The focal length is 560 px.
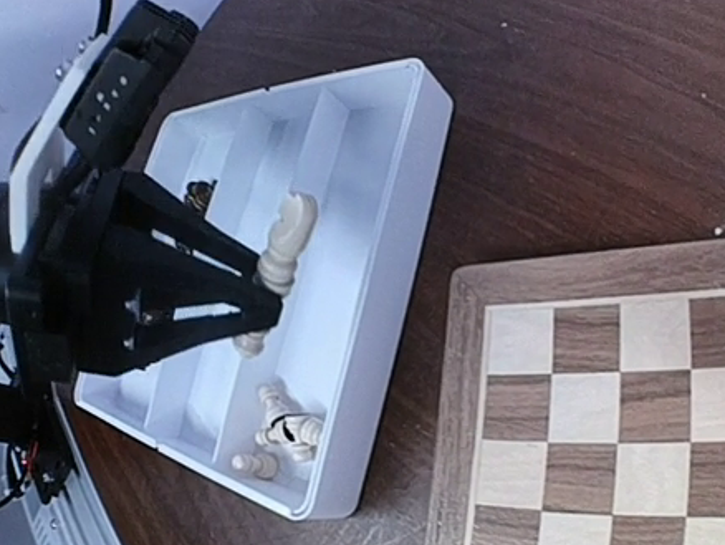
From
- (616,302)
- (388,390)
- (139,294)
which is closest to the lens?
(139,294)

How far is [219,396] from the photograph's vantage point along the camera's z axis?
37.4 cm

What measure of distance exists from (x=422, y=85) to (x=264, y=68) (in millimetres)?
229

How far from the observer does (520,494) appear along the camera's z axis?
221 mm

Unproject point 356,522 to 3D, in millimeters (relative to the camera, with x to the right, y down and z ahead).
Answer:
(-3, 137, 288)

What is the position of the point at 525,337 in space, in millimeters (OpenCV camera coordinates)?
(73, 29, 245)

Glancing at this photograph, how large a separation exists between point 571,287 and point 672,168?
0.287 ft

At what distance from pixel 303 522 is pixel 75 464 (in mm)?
289

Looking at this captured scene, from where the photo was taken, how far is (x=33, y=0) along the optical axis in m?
0.515

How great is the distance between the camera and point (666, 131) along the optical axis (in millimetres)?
260

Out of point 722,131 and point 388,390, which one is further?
point 388,390

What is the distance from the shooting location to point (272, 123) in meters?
0.440

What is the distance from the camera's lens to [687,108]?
0.256 metres

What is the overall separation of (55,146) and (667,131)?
0.916 ft

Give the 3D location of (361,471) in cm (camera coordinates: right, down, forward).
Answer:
(0.0, 10.7, 29.0)

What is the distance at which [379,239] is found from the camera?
0.293 metres

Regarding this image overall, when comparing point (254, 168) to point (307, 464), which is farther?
point (254, 168)

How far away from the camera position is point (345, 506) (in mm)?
281

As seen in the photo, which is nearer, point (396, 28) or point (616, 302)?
point (616, 302)

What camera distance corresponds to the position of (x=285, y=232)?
216 millimetres

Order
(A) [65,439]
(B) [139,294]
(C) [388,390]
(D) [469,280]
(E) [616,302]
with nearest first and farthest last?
(B) [139,294], (E) [616,302], (D) [469,280], (C) [388,390], (A) [65,439]

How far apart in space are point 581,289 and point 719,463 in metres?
0.097

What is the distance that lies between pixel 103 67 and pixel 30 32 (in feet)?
1.744
